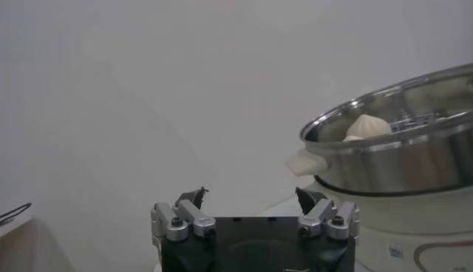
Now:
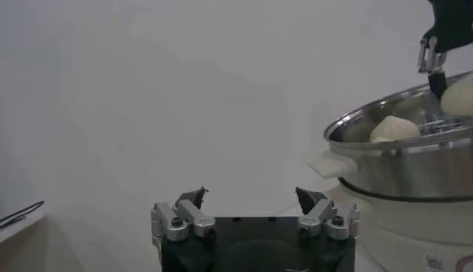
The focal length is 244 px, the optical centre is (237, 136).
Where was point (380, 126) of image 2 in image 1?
[355, 124]
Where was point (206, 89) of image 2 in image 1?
[191, 90]
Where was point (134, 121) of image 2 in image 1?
[121, 122]
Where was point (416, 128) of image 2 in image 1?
[388, 126]
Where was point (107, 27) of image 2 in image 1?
[91, 30]
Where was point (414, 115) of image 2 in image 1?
[387, 114]
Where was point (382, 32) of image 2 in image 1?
[362, 32]
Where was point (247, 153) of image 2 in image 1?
[233, 152]
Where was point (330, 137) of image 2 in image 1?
[306, 137]
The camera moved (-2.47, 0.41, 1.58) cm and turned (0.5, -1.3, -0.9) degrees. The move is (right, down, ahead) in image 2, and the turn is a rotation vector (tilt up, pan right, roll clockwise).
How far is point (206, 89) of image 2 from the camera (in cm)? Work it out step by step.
Match in image 1: (191, 90)
Lens distortion: small
Without the rotation = (191, 90) rotated by (-0.5, 1.3, 0.9) degrees = (197, 92)
Shift in x = 197 - 206 = -9 px, too small to triangulate
Depth ~ 62.4 cm
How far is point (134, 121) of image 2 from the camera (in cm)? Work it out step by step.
Match in image 1: (121, 122)
Lens distortion: small
Without the rotation = (121, 122) rotated by (-0.5, 1.3, 0.9) degrees = (128, 123)
Shift in x = 128 - 134 = -6 px, too small to triangulate
Depth ~ 62.0 cm
